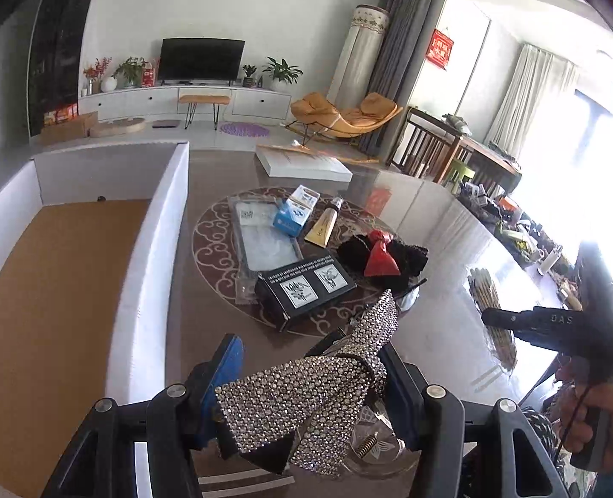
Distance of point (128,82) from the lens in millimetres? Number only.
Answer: 1912
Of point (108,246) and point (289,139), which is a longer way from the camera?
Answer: point (289,139)
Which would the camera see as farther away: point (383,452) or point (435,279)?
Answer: point (435,279)
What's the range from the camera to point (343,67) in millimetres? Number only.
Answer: 2418
